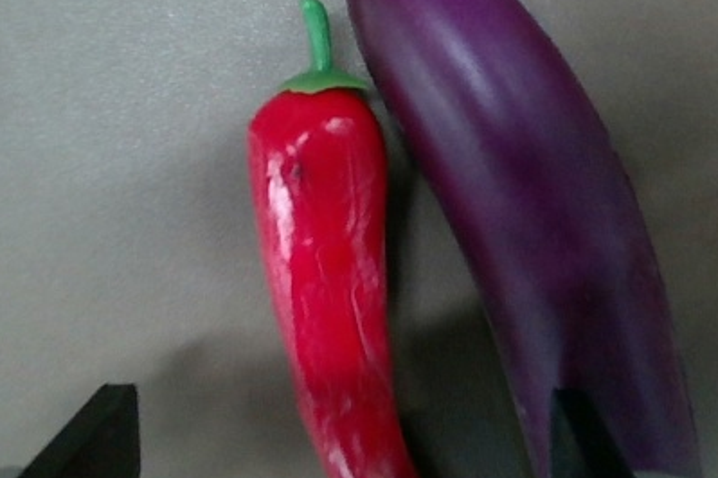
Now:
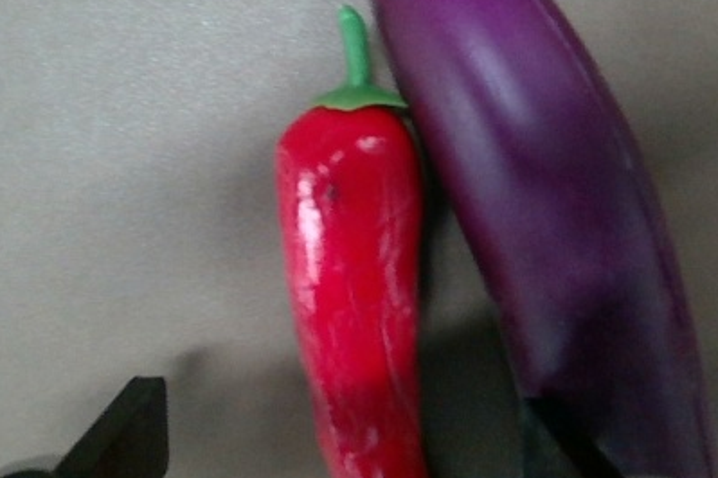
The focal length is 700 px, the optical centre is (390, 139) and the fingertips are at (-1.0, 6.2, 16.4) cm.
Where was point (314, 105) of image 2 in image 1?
[279, 89]
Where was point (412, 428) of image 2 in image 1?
[386, 394]
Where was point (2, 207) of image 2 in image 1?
out of view
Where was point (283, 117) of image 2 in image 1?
[248, 104]
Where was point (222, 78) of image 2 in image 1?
[188, 67]
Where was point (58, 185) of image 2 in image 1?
[34, 173]
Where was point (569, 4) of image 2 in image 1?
out of view
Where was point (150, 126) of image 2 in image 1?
[120, 115]
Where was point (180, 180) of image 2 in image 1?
[151, 165]
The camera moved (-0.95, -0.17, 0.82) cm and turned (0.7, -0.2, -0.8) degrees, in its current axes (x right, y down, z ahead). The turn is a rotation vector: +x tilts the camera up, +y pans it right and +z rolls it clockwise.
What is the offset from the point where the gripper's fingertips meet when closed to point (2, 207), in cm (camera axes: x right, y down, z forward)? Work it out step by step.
Same point in image 1: out of view, so can't triangulate
Depth by eye ≈ 16.2 cm
Right of the camera = (x - centre x) × depth / focal length = (2 - 390) × 16.2 / 700 = -9.0 cm
Down from the camera = (y - centre y) × depth / focal length = (207 - 139) × 16.2 / 700 = 1.6 cm
Offset = (right, down, depth) - fingertips = (-9.0, 1.6, 16.2) - (-1.0, 6.2, 16.4) = (-8.0, -4.6, -0.2) cm
Between the fingers? no
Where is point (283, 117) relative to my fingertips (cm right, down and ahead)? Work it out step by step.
Same point in image 1: (248, 104)
Lens distortion: small
Corrected for the turn = (248, 104) rotated by (-0.7, 0.2, 0.8) degrees = (251, 111)
Parallax in x = 251 - 283 = -32 px
Pixels from centre = 251 - 390 = -139 px
Depth = (focal length × move right - pixels from centre × move ahead) / parallax = (700 × (-0.95) - (-139) × 0.82) / (-32) = (-665 - (-113.98)) / (-32) = -551.02 / (-32) = 17.2 cm
Right of the camera = (x - centre x) × depth / focal length = (283 - 390) × 17.2 / 700 = -2.6 cm
Down from the camera = (y - centre y) × depth / focal length = (117 - 139) × 17.2 / 700 = -0.5 cm
Offset = (right, down, depth) - fingertips = (-2.6, -0.5, 17.2) - (-1.0, 6.2, 16.4) = (-1.6, -6.7, 0.8) cm
Between the fingers? no
